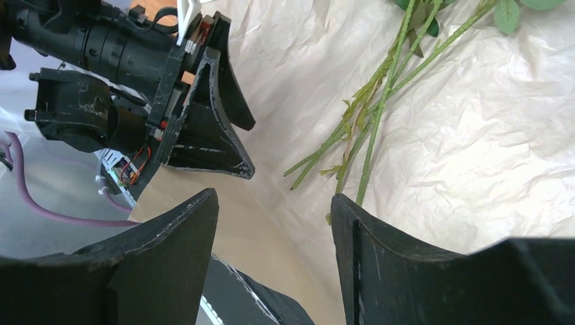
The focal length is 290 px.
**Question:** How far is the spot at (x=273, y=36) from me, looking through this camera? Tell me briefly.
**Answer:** The range from the camera to the spot at (x=273, y=36) is 38.5 cm.

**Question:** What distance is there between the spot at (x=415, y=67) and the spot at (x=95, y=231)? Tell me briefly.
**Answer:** The spot at (x=415, y=67) and the spot at (x=95, y=231) sit about 51.5 cm from each other.

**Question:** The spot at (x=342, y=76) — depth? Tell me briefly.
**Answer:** Relative to the camera, the spot at (x=342, y=76) sits at a depth of 35.0 cm.

